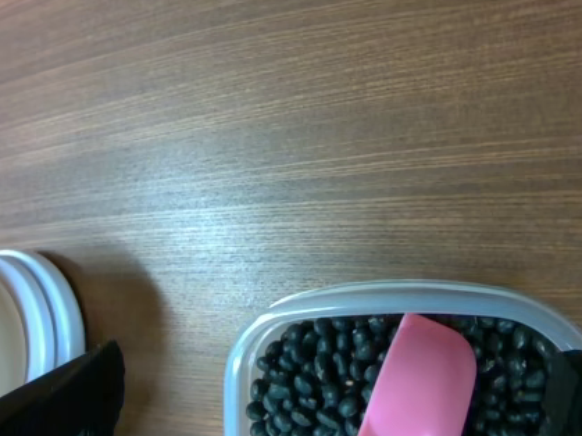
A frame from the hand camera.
<question>Compared with the spot now at the image centre, does the bowl at (389, 296) slip out of the picture later or earlier when the camera turns left?</question>
<answer>earlier</answer>
<question>Would you be wrong to say the bowl at (389, 296) is in neither the centre nor the left of the picture?</question>
<answer>no</answer>
